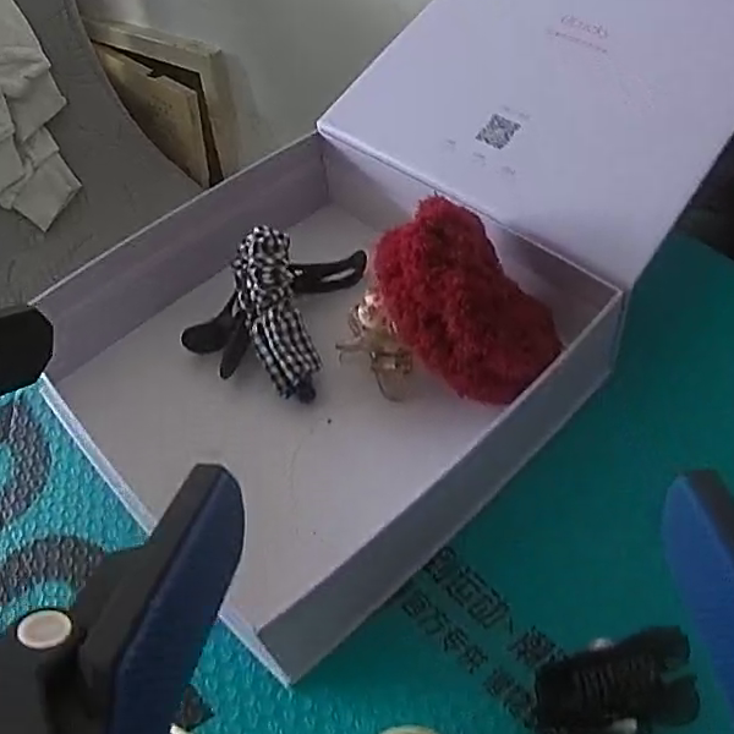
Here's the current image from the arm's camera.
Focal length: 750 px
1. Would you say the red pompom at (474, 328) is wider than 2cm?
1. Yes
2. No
1. Yes
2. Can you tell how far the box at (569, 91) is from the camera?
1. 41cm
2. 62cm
1. 41cm
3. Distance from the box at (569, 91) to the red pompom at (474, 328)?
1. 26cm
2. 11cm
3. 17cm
3. 17cm
